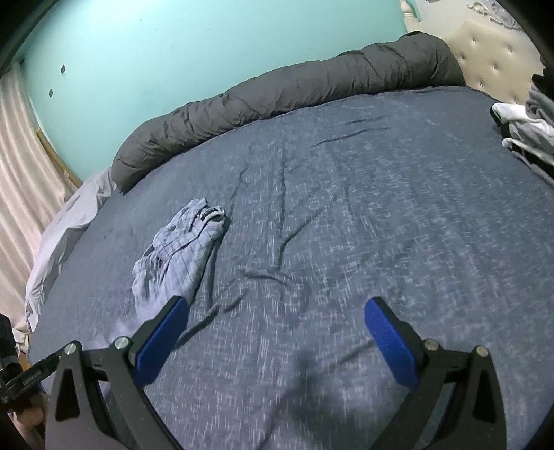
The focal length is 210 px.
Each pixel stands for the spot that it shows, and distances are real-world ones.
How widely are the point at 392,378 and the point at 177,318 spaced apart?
180mm

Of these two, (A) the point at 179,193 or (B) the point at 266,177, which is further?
(A) the point at 179,193

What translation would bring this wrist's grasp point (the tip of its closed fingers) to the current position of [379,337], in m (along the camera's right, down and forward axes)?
(0.051, 0.014, -0.039)

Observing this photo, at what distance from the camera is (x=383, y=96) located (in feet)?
1.885

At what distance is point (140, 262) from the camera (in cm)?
34.2

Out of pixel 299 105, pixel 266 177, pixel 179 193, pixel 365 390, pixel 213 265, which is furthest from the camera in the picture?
pixel 299 105

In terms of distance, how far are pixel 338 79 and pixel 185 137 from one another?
26.06 inches

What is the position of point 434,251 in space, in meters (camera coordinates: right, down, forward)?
(0.186, 0.016, 0.202)

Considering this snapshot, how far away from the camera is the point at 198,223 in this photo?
0.350m

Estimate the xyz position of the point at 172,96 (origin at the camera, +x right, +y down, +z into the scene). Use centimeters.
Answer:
(-59.5, -80.7, 91.6)

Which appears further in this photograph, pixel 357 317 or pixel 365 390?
pixel 357 317

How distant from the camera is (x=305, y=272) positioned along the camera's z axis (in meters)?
0.252

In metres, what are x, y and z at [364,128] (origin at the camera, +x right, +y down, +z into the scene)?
(0.219, -0.274, 0.451)

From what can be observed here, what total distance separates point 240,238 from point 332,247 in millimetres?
145

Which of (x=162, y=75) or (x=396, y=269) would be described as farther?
(x=162, y=75)

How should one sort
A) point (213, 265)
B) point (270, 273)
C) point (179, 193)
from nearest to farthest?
point (270, 273)
point (213, 265)
point (179, 193)

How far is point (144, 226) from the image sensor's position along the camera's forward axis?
19.54 inches

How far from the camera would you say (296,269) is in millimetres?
260

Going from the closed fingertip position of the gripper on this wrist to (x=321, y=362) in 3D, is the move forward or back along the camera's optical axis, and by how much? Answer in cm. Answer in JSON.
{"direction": "forward", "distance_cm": 4.7}

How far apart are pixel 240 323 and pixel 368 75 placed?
2.855 feet

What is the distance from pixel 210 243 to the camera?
32.9 centimetres

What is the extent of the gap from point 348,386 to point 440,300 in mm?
125

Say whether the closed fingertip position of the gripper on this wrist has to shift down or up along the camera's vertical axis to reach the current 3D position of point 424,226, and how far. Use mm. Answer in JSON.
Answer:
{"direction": "up", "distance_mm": 50}

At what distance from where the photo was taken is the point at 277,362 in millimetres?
192

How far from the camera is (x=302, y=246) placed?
11.03 inches

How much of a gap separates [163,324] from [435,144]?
0.503 metres

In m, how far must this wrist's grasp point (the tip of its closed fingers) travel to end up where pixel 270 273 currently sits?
0.139
